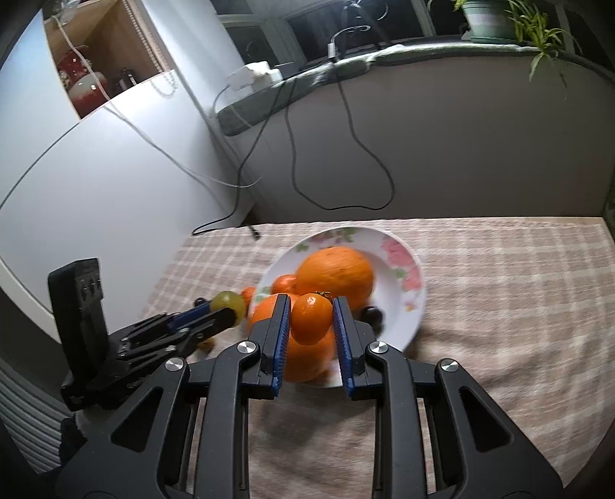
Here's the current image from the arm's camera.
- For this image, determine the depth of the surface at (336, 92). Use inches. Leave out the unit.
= 16.6
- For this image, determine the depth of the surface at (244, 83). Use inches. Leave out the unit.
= 18.5
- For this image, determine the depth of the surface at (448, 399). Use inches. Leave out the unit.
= 1.9
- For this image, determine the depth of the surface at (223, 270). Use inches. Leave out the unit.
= 14.6
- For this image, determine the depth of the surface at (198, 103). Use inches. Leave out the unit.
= 21.1
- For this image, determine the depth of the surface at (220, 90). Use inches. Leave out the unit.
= 23.5
